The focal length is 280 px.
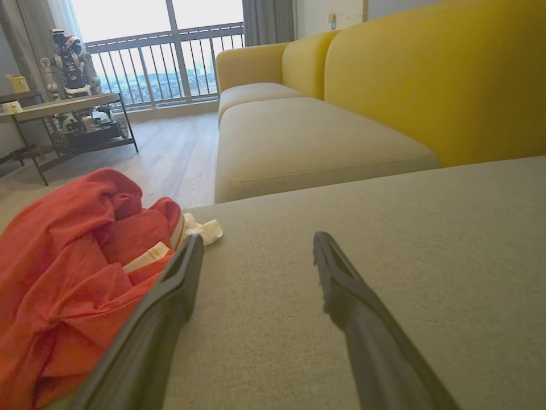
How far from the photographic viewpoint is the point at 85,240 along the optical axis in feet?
0.727

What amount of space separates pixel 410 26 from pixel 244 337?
0.928 m

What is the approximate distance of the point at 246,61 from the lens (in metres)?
2.318

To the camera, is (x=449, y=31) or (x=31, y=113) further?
(x=31, y=113)

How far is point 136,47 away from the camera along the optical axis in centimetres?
287.4

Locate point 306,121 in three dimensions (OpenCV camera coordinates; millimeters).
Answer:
(113, -288, 957)

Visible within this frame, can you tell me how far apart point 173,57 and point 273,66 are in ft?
4.534

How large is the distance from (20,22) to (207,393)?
141.54 inches

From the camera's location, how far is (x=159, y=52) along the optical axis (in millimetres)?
2943

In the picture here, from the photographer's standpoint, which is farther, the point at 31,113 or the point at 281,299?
the point at 31,113

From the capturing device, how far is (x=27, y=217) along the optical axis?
0.252 metres

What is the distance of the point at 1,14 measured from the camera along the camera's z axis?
2056 millimetres

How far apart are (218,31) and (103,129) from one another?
169.8 centimetres

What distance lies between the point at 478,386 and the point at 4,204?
2038 millimetres

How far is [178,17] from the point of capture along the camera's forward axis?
2.865m

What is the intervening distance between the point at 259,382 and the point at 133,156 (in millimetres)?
2046

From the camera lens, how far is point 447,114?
2.202ft

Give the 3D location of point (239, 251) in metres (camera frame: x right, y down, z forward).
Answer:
(-0.040, 0.055, 0.333)

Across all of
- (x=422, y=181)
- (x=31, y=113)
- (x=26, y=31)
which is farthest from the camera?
(x=26, y=31)

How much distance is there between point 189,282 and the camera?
8.6 centimetres

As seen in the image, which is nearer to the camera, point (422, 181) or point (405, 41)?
point (422, 181)

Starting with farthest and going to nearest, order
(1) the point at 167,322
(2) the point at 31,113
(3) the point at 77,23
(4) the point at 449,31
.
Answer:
1. (3) the point at 77,23
2. (2) the point at 31,113
3. (4) the point at 449,31
4. (1) the point at 167,322

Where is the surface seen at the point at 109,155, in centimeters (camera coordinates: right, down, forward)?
(-123.4, -37.2, 201.1)
